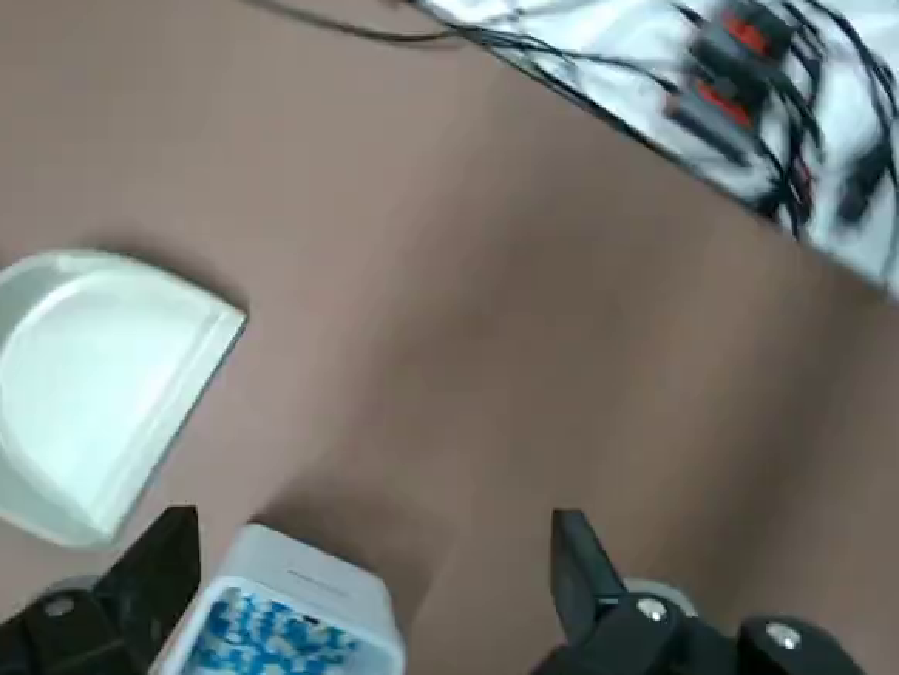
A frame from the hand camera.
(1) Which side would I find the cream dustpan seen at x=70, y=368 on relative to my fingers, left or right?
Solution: left
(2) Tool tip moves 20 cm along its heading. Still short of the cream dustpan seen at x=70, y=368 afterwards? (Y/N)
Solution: Y
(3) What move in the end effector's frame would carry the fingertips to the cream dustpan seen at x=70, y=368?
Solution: left: 28.1 cm; down: 3.0 cm; forward: 33.4 cm
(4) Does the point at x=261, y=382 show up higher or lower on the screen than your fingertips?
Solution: higher
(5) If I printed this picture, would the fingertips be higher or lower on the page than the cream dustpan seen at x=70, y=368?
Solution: lower
